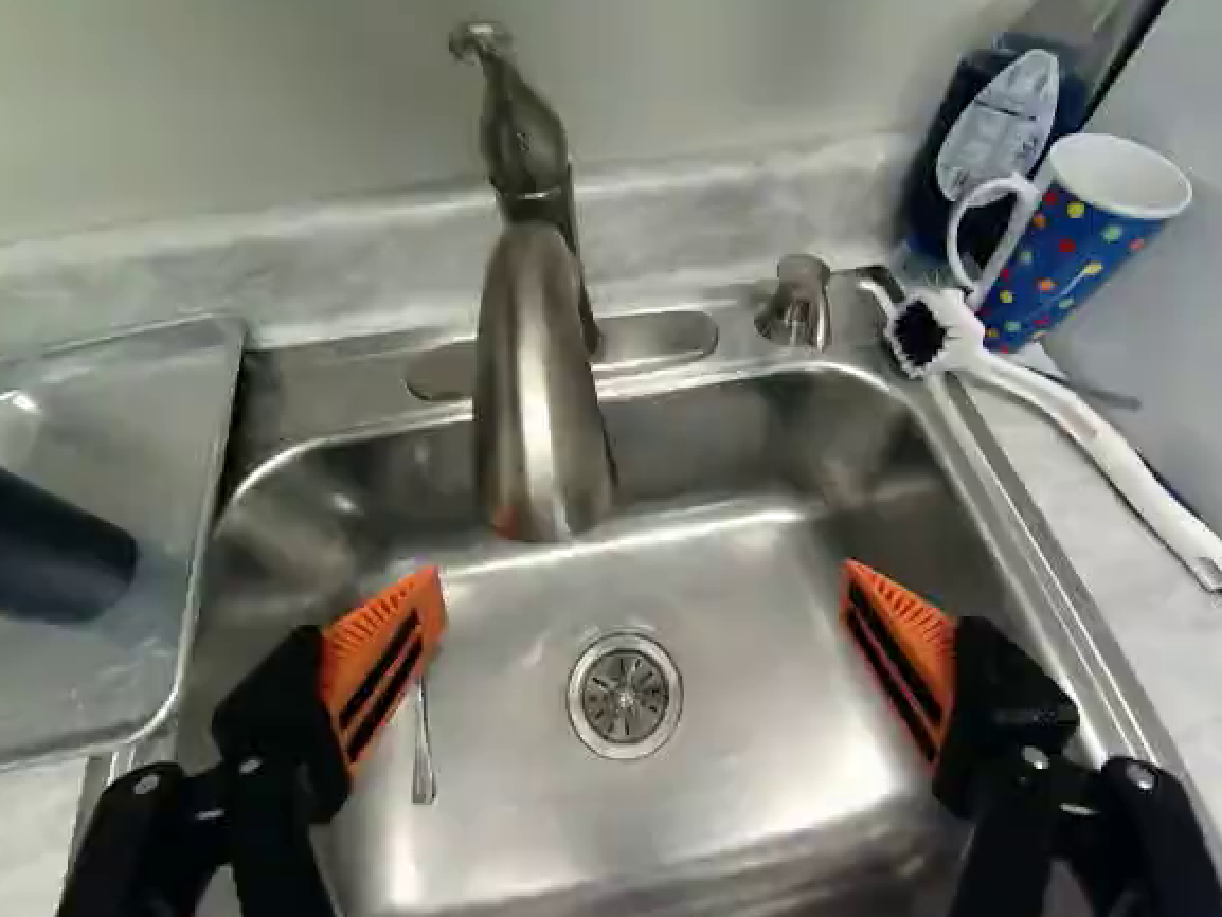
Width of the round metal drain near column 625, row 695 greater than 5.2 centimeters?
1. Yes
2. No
1
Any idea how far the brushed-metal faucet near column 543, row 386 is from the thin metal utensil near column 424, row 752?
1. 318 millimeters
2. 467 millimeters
2
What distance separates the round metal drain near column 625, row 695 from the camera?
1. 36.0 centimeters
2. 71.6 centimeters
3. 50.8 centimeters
3
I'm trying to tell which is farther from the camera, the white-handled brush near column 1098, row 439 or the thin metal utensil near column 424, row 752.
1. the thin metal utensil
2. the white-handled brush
1
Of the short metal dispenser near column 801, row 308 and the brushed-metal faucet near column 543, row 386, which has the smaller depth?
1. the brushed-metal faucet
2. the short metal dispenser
1
